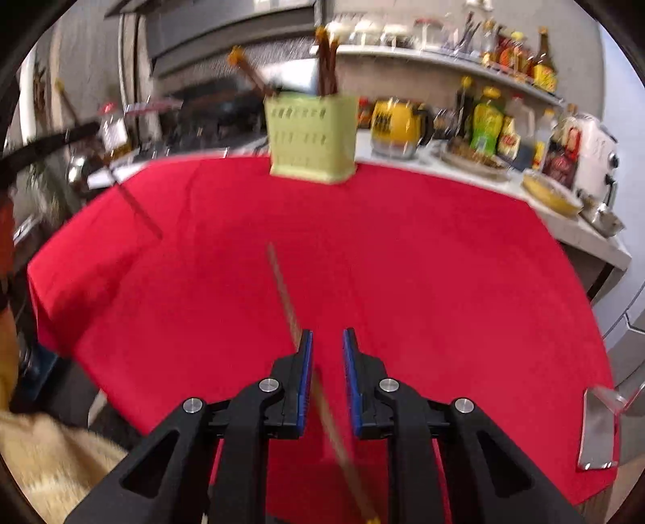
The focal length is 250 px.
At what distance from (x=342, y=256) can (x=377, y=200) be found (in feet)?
0.43

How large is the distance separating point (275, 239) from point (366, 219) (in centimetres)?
10.6

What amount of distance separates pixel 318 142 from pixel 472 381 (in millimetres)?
347

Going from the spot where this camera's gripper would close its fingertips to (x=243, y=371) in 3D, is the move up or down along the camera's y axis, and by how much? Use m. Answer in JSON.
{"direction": "down", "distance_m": 0.026}

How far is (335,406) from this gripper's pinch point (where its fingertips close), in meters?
0.04

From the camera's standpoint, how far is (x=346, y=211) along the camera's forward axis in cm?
29.3

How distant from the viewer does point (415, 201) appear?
316 mm

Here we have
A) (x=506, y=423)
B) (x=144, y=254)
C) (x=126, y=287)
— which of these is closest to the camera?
(x=506, y=423)

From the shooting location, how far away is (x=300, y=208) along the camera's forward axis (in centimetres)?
30.0

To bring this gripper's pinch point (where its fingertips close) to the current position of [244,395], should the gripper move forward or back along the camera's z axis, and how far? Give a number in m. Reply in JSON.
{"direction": "back", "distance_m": 0.059}

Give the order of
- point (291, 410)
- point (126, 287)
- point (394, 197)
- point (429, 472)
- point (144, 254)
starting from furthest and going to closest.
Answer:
point (394, 197), point (144, 254), point (126, 287), point (291, 410), point (429, 472)

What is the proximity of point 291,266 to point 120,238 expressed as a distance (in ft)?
0.92

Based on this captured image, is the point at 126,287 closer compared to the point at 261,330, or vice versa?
the point at 261,330

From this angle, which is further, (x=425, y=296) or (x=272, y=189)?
(x=272, y=189)

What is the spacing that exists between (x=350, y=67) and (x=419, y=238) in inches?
29.62

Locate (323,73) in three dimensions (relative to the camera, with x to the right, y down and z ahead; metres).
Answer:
(-0.002, -0.251, 0.234)

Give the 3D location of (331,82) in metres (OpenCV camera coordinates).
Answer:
(0.008, -0.247, 0.247)

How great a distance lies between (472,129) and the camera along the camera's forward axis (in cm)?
59.3

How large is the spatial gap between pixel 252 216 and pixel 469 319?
25.8cm

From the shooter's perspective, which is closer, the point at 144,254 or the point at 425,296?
the point at 425,296

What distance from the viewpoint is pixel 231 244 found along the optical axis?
0.25 m

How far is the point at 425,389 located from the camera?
0.14 m

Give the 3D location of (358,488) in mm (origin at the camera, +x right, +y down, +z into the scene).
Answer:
(17, 113, 95)

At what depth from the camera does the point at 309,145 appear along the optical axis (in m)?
0.34

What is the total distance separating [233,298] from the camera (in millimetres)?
193

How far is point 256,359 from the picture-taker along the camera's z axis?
0.15 m

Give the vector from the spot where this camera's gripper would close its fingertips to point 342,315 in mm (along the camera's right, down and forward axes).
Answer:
(11, -7, 53)
